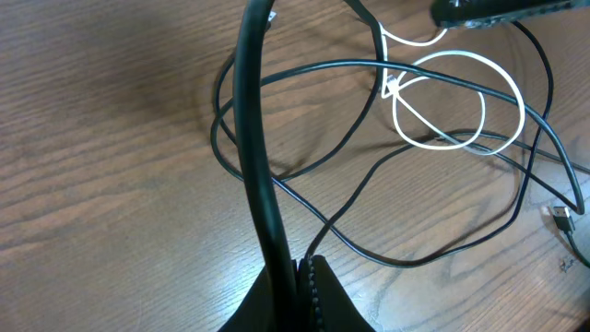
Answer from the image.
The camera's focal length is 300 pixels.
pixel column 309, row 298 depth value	0.075 m
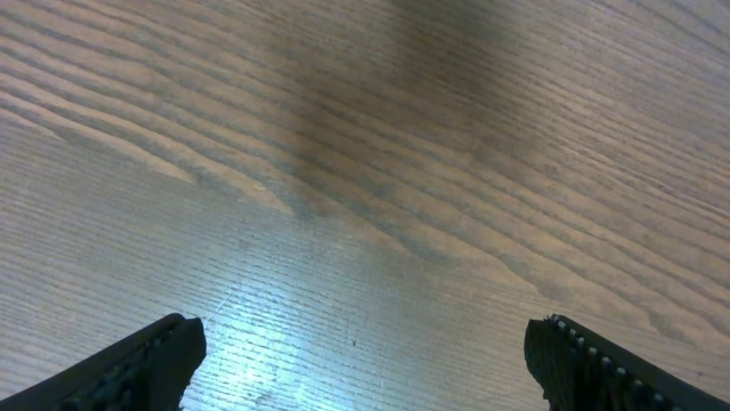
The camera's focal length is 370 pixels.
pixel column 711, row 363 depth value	0.249 m
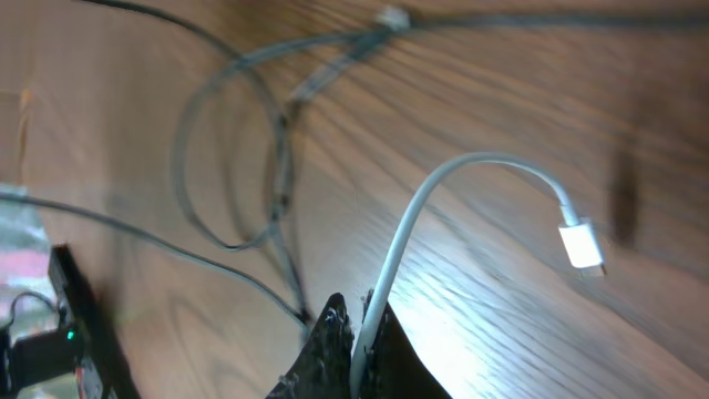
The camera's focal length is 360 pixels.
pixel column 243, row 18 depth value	0.280 m
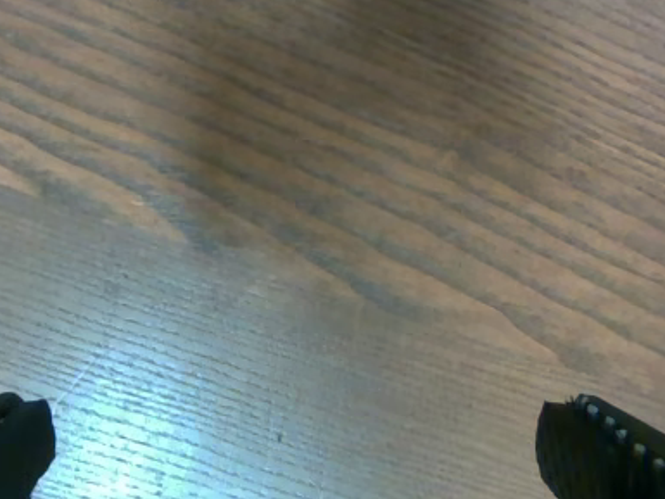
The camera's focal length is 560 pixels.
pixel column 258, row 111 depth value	0.220 m
